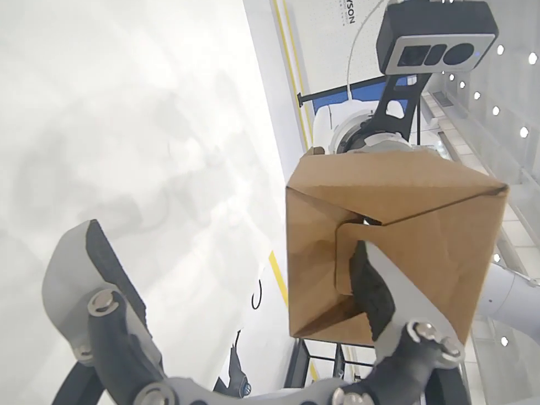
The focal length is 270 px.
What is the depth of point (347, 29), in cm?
231.4
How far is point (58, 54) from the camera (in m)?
0.188
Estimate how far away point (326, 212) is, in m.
0.124
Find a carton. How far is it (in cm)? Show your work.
Position in the image: (416, 242)
Edges: (287, 247), (494, 246)
Size in the image = √((494 - 287)² + (247 - 246)²) = 207 px
Actual size ≈ 8.7 cm
Distance from the camera = focal length · actual size / size in the image = 270 · 8.7 / 207 = 11.3 cm
